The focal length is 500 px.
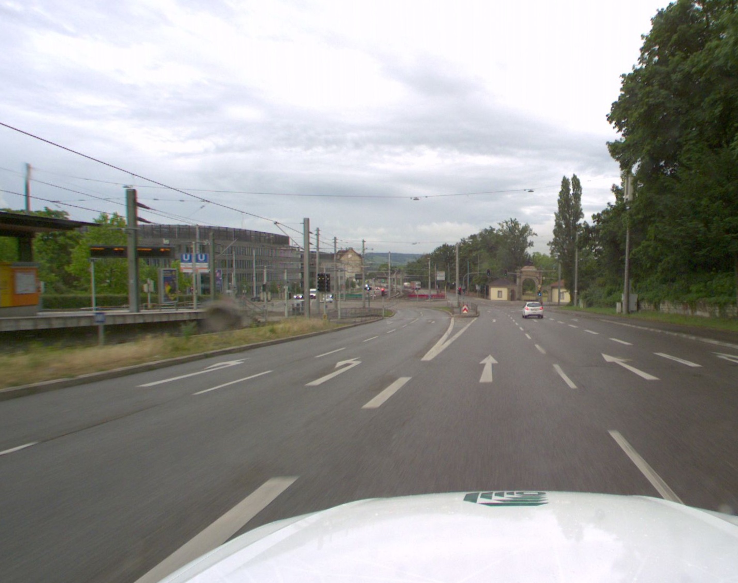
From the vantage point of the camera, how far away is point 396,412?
6906mm

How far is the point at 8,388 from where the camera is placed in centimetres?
1050

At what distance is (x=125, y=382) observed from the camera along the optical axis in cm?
1167

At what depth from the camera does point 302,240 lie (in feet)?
116

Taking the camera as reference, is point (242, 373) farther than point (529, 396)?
Yes

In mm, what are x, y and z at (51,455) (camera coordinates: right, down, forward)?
(-3107, 1674, 6154)

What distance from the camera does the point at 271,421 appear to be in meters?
7.03

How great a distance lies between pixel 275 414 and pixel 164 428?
1287 mm

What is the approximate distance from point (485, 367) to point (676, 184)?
16408mm

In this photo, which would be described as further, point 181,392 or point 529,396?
point 181,392

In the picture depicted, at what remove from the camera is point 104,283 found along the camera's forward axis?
60.8m

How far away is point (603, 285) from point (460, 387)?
182 ft

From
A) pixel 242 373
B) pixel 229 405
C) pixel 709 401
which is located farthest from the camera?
pixel 242 373

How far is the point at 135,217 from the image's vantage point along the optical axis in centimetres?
2839

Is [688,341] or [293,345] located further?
[293,345]

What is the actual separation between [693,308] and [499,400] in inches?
1054

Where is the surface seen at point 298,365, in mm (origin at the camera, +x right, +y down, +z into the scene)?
(-1537, 1780, 13014)

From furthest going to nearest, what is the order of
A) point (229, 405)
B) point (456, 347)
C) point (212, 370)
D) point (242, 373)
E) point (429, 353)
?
1. point (456, 347)
2. point (429, 353)
3. point (212, 370)
4. point (242, 373)
5. point (229, 405)

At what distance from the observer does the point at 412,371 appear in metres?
11.0

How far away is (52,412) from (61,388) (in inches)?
107

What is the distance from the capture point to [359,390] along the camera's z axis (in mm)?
8915

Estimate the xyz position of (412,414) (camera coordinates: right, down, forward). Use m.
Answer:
(0.63, 1.61, 6.67)

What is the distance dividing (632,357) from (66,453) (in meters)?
10.7
